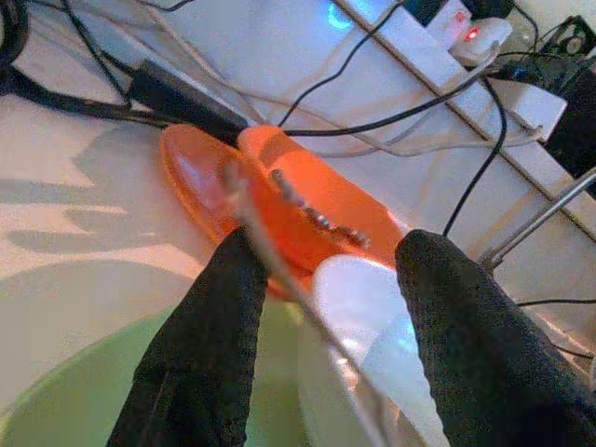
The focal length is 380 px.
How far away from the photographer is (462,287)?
0.239 ft

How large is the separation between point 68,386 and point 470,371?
0.123 m

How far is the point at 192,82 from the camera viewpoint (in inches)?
17.10

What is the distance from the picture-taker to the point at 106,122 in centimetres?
31.3

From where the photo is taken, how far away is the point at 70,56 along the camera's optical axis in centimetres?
36.4

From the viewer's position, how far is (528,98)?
1.520ft

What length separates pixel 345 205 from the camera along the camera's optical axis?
16.09 inches

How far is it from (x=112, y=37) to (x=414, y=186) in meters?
0.423

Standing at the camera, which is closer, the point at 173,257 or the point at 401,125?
the point at 173,257

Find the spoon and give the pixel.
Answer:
[280,271]

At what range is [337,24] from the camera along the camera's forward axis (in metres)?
0.433

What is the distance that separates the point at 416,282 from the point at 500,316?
25mm

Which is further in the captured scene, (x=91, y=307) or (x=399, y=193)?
(x=399, y=193)

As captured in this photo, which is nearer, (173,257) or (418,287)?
(418,287)

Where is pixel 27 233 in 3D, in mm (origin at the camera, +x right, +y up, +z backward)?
(-133, -3, -183)

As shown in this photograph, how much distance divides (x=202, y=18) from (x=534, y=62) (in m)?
0.427

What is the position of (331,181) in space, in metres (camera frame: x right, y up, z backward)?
(0.037, 0.049, -0.412)

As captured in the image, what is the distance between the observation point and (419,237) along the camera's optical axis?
3.83 inches
